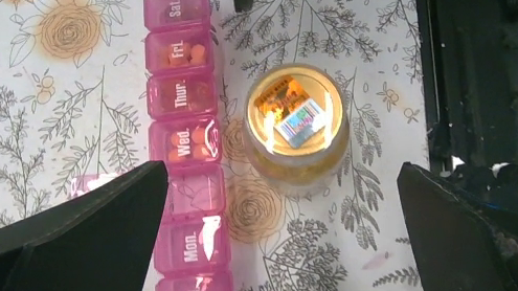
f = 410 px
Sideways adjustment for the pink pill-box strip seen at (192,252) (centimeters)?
left 4.8 centimeters

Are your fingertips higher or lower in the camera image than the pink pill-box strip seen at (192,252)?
higher

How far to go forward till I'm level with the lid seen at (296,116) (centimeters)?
2.0 centimeters

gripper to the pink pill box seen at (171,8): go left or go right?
left

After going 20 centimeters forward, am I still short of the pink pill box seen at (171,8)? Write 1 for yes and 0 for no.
0

